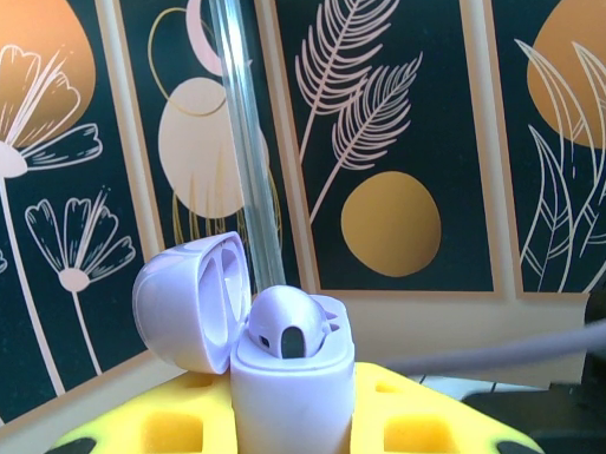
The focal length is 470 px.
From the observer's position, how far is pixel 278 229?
91.7 cm

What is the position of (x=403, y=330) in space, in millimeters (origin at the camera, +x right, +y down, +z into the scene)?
(173, 179, 814)

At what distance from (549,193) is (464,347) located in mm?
275

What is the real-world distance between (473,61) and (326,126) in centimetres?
25.8

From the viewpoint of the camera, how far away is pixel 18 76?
0.549m

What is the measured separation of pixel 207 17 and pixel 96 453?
89.6 centimetres

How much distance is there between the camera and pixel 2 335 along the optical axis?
20.46 inches

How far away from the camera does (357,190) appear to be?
0.814 meters

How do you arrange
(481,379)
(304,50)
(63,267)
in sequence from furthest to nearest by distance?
(304,50), (481,379), (63,267)

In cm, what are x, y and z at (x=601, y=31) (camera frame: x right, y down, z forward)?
(37.9, -24.9, 59.3)

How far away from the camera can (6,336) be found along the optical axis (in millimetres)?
523

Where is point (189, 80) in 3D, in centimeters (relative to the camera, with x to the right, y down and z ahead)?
(-19.6, -25.2, 79.4)

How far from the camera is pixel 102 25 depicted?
25.70 inches

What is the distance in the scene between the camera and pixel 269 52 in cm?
84.6

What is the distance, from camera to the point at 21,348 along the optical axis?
0.536 meters

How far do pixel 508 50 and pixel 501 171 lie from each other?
0.558 ft

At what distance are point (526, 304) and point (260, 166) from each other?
0.511m

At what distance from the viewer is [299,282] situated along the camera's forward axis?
914 millimetres

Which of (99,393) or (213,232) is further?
(213,232)

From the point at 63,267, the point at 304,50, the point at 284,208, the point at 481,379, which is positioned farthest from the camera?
the point at 284,208

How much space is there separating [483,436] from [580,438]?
0.128 metres

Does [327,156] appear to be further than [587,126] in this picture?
Yes

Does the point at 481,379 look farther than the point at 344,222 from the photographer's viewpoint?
No
